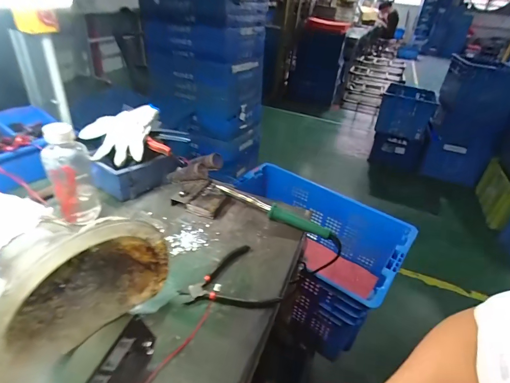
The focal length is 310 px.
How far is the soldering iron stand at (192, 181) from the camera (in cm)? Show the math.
Edges: (211, 153), (211, 218)
True size ~ 13.4 cm
Size in the image = 218 - 153 = 65 px
Distance from the camera = focal length * true size / size in the image = 310 * 13.4 / 65 = 63.9 cm
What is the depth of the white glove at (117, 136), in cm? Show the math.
Edges: (78, 137), (159, 113)
True size ~ 17.8 cm
Size in the image = sqrt((159 - 78)**2 + (137 - 113)**2) = 84 px
Distance from the camera = focal length * true size / size in the image = 310 * 17.8 / 84 = 65.7 cm
